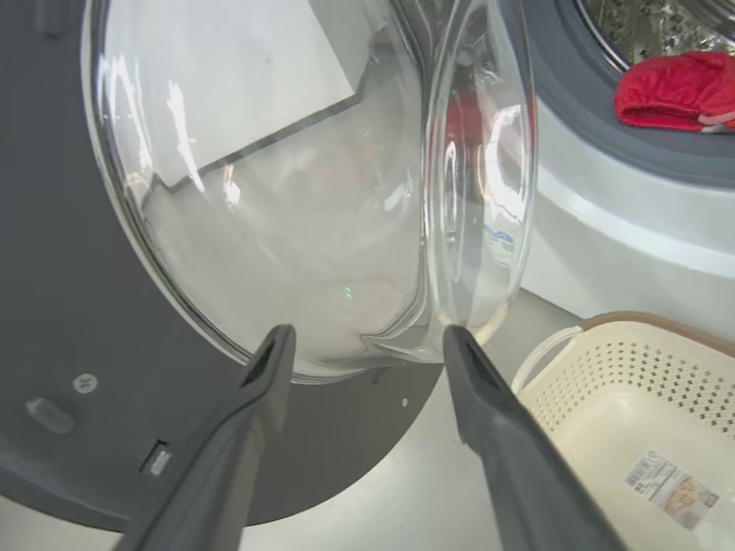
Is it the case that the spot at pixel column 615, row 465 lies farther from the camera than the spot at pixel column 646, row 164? yes
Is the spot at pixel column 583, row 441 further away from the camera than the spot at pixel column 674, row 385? yes
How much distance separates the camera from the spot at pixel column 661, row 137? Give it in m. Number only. 0.330
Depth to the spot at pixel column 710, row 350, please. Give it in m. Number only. 0.357
